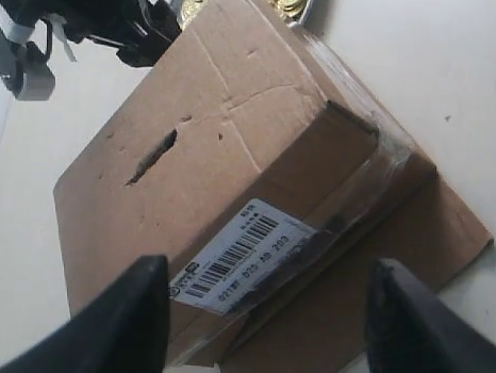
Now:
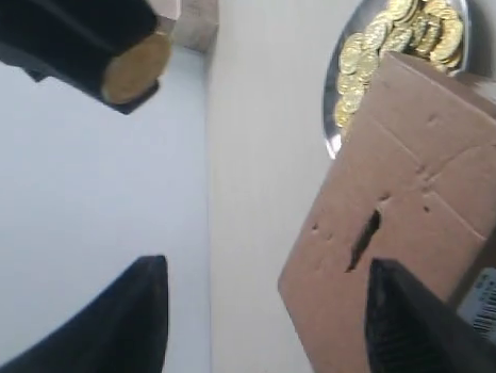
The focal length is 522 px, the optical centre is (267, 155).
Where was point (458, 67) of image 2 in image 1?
[296, 18]
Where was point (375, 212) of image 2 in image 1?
[173, 131]
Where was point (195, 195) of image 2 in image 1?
out of view
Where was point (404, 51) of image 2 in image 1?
out of view
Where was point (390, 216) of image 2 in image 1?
[185, 137]
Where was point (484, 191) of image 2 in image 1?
[274, 128]
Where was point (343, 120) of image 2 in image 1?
hidden
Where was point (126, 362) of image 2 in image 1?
on the gripper
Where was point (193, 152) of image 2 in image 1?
hidden
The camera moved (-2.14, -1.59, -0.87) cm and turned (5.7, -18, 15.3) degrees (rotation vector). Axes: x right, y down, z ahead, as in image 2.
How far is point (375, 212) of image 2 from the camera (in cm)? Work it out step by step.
Same point in image 1: (173, 131)
Lens distortion: small
Without the rotation = (173, 131) rotated by (-5.7, 18, -15.3) degrees = (341, 186)
Parallax in x = 341 - 375 = -34 px
Pixels from centre = 341 - 267 = 74 px
Depth = (focal length * move right - pixels from centre * move ahead) / parallax = (522 * (-2.14) - 74 * (-0.87)) / (-34) = (-1117.08 - (-64.38)) / (-34) = -1052.7 / (-34) = 31.0 cm
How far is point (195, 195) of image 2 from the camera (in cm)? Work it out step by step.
Same point in image 1: out of view, so can't triangulate
Depth: about 87.8 cm
